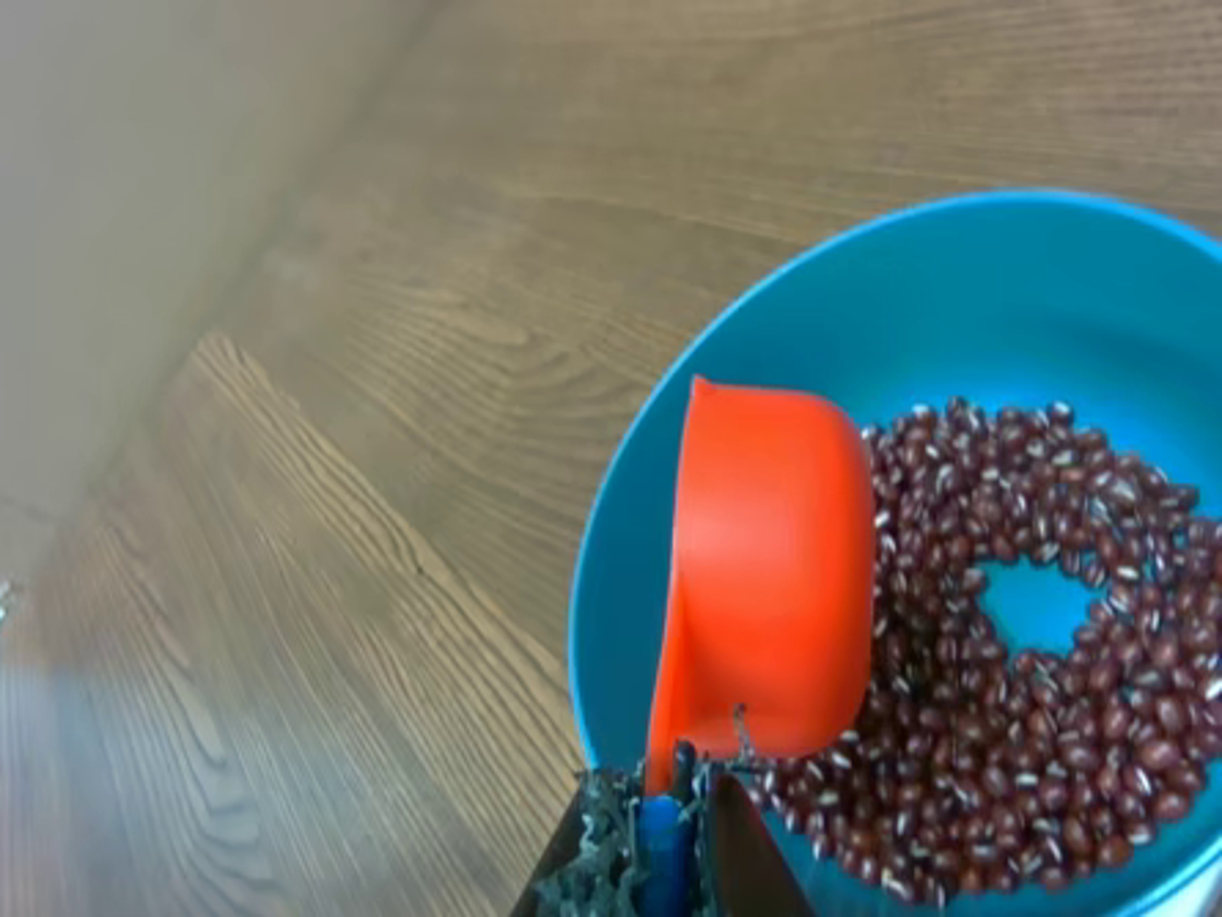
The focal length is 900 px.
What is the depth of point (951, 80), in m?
0.387
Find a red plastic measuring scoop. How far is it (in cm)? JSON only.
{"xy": [764, 657], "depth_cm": 12.6}
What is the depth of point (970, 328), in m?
0.237
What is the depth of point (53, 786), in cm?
58.8
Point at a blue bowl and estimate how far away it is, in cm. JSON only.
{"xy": [998, 297], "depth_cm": 22.5}
